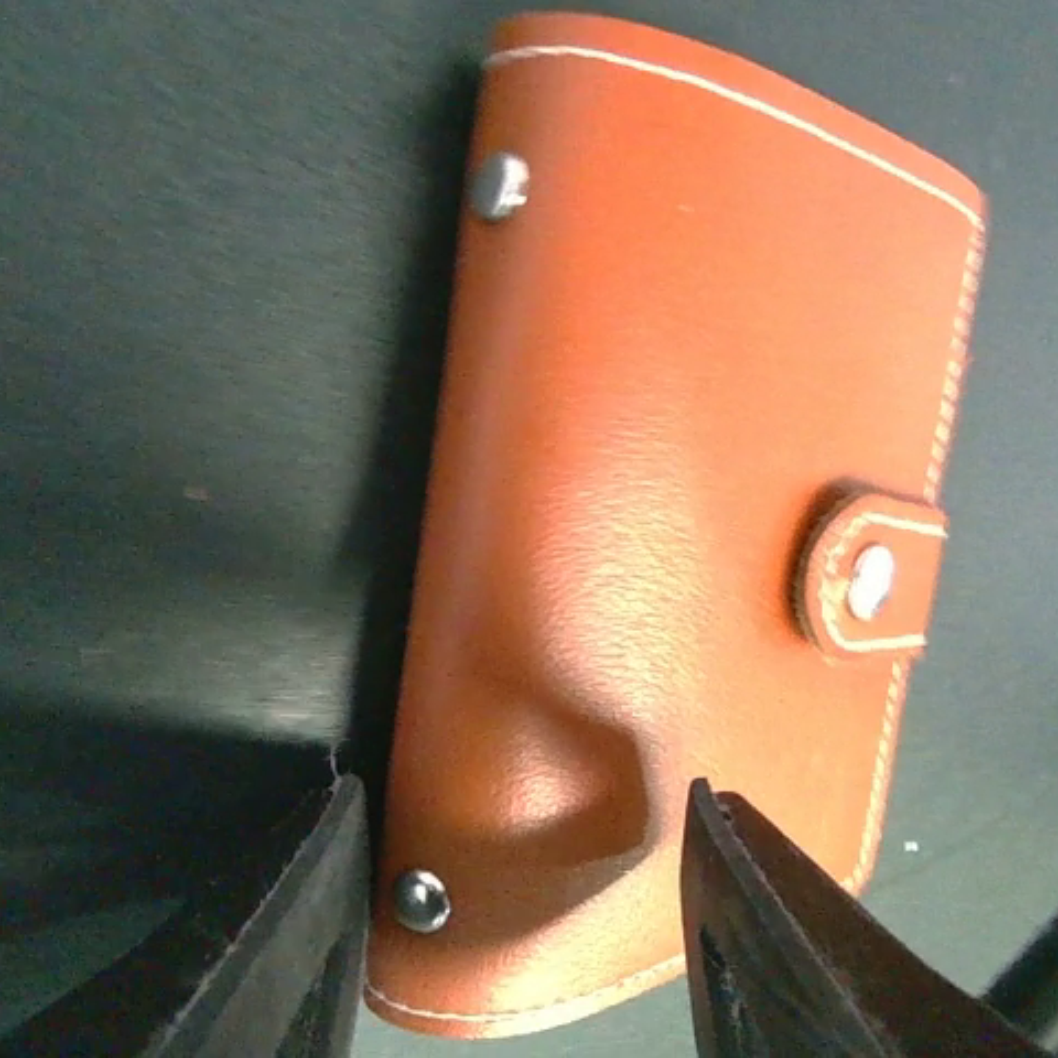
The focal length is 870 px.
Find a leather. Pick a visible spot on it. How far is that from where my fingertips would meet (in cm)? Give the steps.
Where the fingertips would meet: pixel (524, 835), depth: about 9.6 cm
Leather: pixel (710, 331), depth: about 8.9 cm
Forward = object depth - fingertip depth = 8.9 - 9.6 = -0.7 cm
Right of the fingertips: about 1.9 cm
Down from the fingertips: about -5.4 cm
Straight-line distance = sqrt(forward^2 + right^2 + down^2) = sqrt((-0.7)^2 + 1.9^2 + (-5.4)^2) = 5.8 cm
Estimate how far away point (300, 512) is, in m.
0.086
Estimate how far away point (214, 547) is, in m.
0.082
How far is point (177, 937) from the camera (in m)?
0.060
